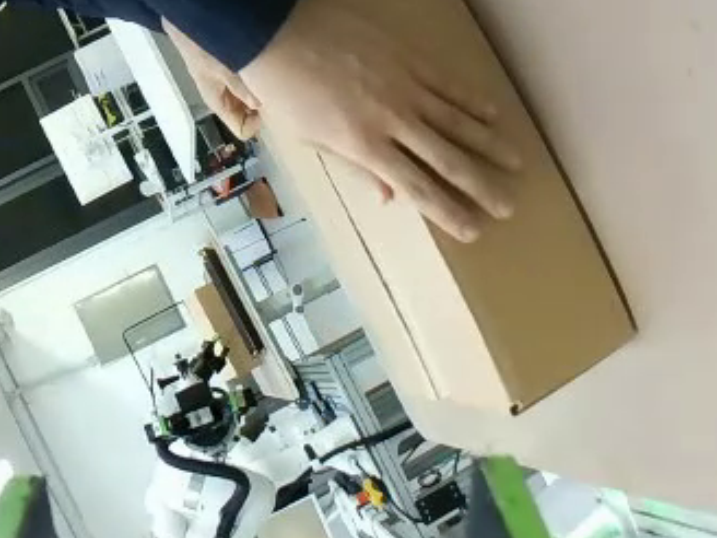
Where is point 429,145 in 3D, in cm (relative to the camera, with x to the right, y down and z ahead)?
(4.2, -7.0, 45.1)

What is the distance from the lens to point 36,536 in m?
0.12

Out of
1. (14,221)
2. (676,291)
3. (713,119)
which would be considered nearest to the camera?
(713,119)

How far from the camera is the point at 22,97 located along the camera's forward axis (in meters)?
5.48

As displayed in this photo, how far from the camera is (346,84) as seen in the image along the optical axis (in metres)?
0.45

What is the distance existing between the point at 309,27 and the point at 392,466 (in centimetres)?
197.4

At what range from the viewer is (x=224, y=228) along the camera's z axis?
5.76m

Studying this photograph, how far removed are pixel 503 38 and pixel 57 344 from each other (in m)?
5.78

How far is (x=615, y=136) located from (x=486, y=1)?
0.397ft

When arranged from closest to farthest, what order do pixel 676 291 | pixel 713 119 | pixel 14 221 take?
1. pixel 713 119
2. pixel 676 291
3. pixel 14 221

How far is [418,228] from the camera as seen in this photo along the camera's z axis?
478 millimetres

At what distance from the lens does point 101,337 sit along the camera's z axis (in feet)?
18.91

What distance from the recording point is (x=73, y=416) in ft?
18.45

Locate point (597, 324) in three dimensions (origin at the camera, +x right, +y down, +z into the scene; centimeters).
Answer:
(15.4, 3.5, 49.3)

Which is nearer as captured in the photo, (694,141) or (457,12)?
(694,141)

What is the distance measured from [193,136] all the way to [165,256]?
4124 mm

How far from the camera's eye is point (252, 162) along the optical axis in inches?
212.60

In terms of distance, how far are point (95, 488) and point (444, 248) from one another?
5.74 m

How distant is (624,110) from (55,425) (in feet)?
19.16

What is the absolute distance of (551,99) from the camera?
0.47m

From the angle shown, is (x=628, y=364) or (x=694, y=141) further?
(x=628, y=364)

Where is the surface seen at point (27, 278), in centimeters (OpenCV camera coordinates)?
(-248.5, 7.9, 561.3)

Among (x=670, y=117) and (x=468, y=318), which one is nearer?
(x=670, y=117)
